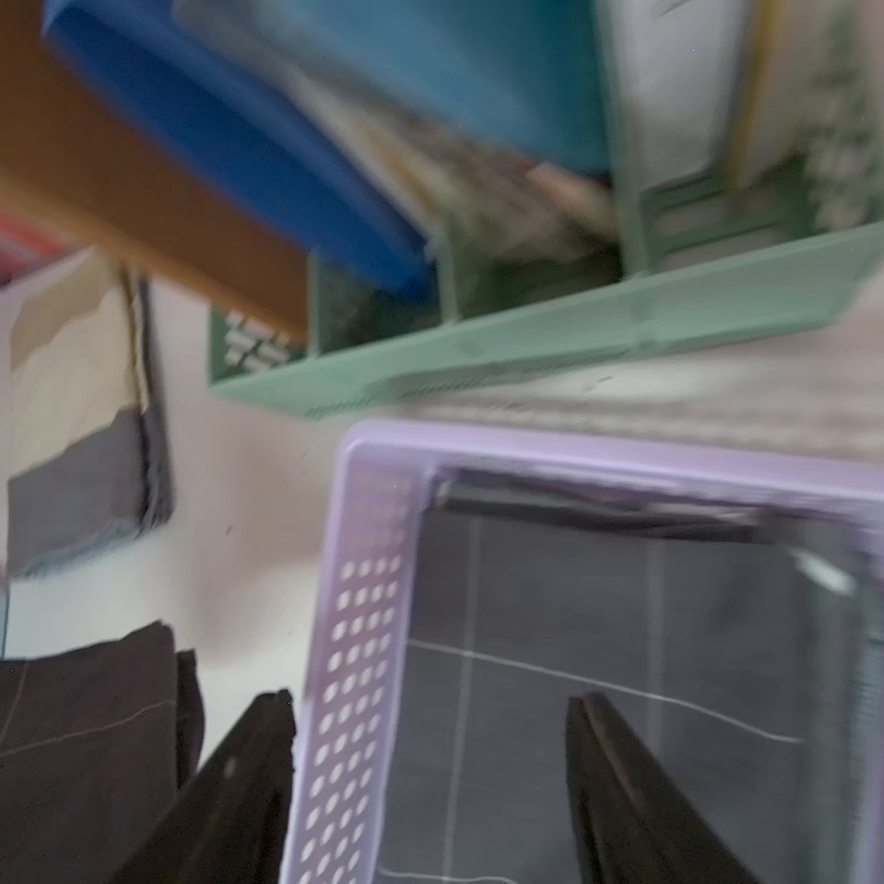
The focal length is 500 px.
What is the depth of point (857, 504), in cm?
17.4
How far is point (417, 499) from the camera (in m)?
0.28
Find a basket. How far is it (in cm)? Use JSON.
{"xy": [722, 268], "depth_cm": 18.4}
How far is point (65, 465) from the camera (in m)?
0.47
